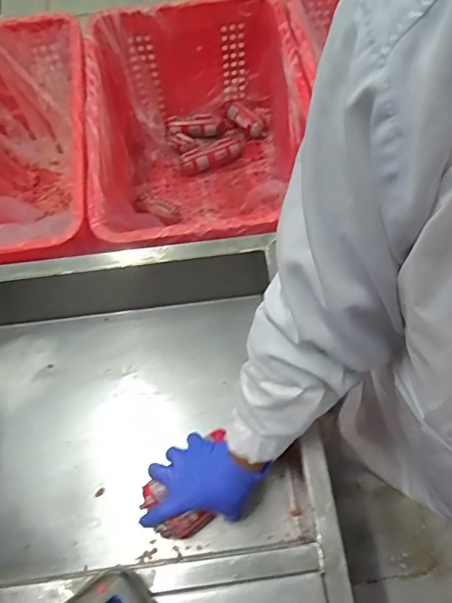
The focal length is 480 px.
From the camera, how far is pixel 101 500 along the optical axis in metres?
0.623

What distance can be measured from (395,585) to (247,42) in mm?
1199

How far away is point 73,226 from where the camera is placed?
25.81 inches

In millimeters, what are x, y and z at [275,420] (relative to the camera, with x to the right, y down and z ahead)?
(46, 110, 435)

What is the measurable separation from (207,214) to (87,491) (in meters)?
0.550

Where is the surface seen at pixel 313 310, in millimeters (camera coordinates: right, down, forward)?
(65, 7, 350)

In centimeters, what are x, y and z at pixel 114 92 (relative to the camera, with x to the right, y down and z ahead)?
(-20.5, -38.7, 89.6)

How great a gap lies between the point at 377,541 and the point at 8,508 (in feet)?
2.762

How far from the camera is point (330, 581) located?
464mm

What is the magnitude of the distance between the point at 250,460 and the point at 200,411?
0.192 m

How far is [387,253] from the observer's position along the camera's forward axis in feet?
0.872

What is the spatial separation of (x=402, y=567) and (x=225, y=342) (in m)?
0.777

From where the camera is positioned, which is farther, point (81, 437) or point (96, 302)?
point (96, 302)

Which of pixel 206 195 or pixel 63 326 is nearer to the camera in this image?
pixel 63 326

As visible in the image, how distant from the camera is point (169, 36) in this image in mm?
896

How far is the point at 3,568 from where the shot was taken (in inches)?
23.00

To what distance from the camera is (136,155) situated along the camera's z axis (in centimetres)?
95.2

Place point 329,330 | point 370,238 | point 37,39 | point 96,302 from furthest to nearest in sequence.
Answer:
point 37,39, point 96,302, point 329,330, point 370,238

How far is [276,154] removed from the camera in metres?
0.979

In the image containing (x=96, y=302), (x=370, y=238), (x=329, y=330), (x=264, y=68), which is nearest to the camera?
(x=370, y=238)

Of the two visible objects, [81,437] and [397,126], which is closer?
[397,126]

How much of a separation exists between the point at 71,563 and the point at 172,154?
0.756 meters

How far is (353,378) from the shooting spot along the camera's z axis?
39.3 centimetres
